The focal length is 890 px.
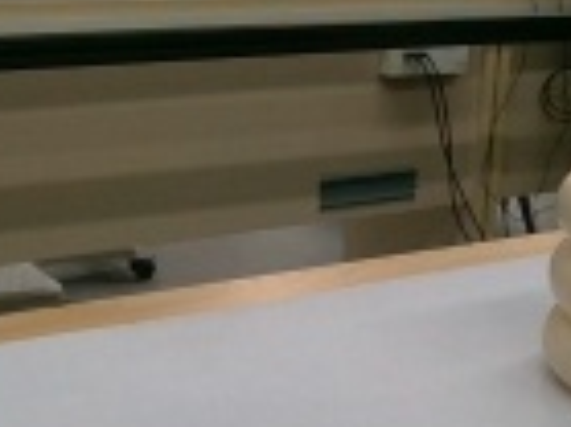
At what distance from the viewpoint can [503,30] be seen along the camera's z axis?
4.575 feet

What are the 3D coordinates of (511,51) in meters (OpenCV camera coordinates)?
(0.439, -0.311, 1.782)

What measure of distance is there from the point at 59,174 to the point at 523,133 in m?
0.934

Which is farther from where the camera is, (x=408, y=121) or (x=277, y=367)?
(x=408, y=121)

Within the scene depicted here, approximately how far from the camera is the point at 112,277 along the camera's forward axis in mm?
2262

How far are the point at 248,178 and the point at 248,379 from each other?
1242mm

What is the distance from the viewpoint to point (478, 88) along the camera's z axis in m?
1.770

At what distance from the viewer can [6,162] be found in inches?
57.72

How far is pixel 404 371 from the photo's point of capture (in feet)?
1.402

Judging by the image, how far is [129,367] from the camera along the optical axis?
0.430 m

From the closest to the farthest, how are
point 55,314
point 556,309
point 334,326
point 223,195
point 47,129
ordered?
point 556,309
point 334,326
point 55,314
point 47,129
point 223,195

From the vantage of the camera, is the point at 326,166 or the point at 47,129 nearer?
the point at 47,129

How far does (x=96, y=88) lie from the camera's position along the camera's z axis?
58.56 inches

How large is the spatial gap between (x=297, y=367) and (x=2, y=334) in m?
0.197

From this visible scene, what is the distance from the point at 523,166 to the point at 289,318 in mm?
1469

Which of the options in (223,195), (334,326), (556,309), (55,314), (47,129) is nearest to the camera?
(556,309)

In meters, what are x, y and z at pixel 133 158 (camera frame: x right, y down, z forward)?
(-0.261, -0.092, 1.549)

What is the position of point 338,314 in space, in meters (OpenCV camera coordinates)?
(0.030, 0.058, 0.501)

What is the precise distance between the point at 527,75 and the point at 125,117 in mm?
812

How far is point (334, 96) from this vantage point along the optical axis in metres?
1.662

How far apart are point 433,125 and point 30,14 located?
2.568ft

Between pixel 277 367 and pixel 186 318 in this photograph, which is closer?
pixel 277 367

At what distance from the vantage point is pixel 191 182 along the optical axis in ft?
5.274
